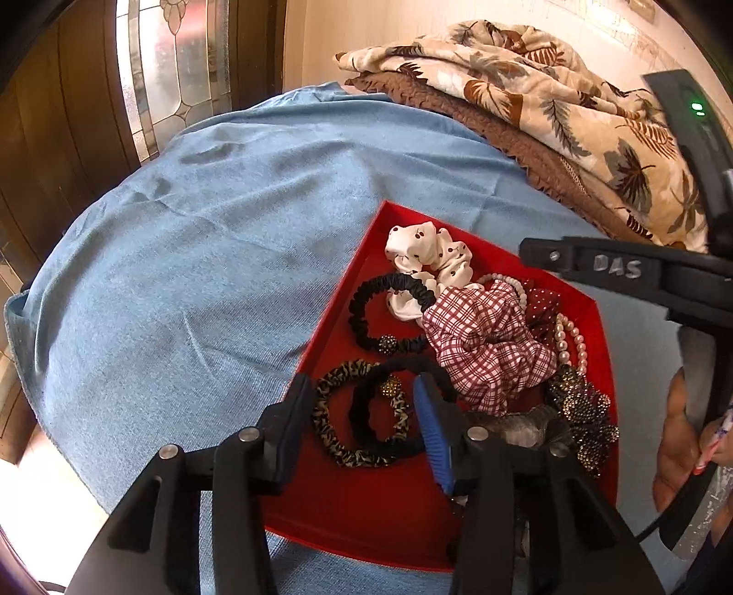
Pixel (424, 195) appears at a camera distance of 31.2 centimeters.
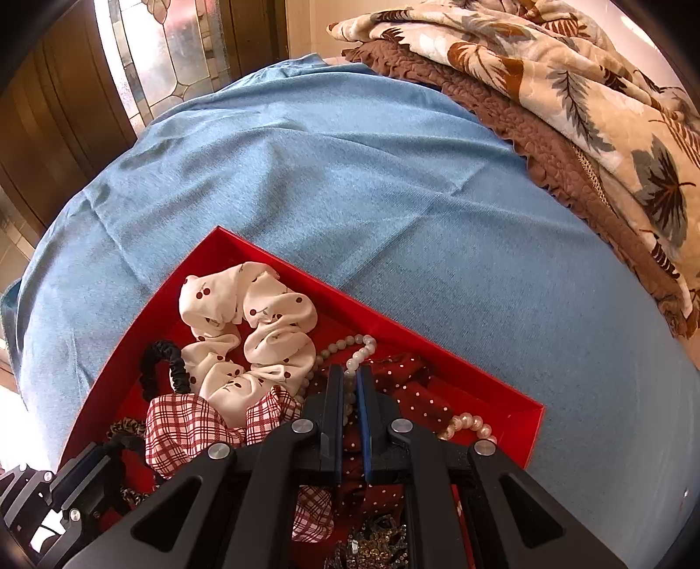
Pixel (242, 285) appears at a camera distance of 13.2 centimeters.
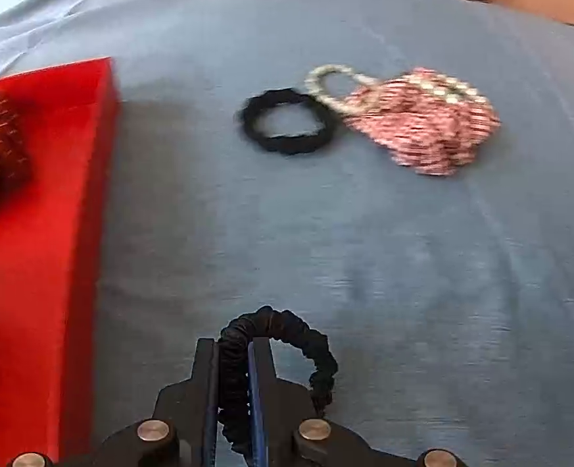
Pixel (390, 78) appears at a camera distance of 27.2 centimeters.
